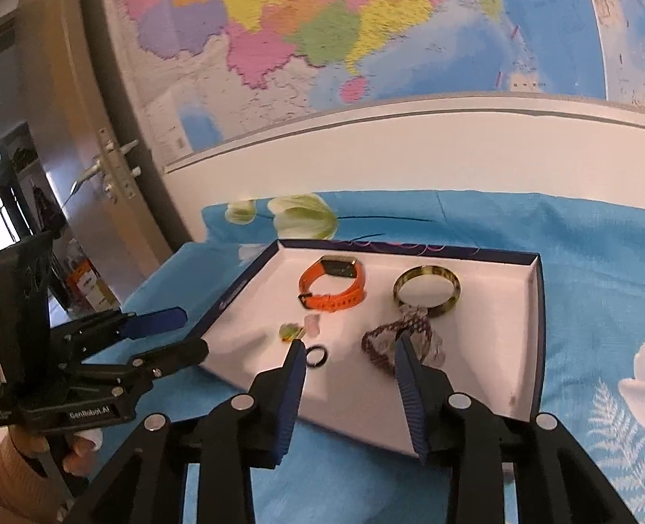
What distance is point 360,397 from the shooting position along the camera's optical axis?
0.197 meters

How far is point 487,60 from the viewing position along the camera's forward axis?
202mm

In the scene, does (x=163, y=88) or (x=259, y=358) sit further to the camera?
(x=163, y=88)

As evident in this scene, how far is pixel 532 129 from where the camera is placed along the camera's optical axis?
0.717ft

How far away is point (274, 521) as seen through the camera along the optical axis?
135 mm

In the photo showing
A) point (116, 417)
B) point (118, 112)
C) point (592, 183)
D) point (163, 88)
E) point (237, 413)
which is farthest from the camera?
point (118, 112)

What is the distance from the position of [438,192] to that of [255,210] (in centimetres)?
29.4

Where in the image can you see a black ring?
(316, 356)

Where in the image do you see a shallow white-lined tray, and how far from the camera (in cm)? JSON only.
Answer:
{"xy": [517, 365], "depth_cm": 16.9}

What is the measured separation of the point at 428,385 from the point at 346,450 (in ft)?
0.399

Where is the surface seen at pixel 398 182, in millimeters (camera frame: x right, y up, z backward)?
(91, 97, -343)

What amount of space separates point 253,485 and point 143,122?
711mm

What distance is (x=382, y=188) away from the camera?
0.361m

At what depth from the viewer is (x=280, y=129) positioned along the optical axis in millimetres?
383

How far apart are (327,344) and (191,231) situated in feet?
1.930

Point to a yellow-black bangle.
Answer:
(426, 295)

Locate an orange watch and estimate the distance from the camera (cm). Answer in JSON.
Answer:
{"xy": [333, 285], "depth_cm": 30.6}

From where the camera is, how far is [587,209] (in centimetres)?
21.3

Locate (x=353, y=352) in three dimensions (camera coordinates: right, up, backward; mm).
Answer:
(25, -74, -232)

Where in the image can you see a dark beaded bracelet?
(386, 341)

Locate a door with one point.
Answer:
[57,132]

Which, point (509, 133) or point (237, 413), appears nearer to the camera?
point (237, 413)

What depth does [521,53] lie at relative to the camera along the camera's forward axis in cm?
17.8
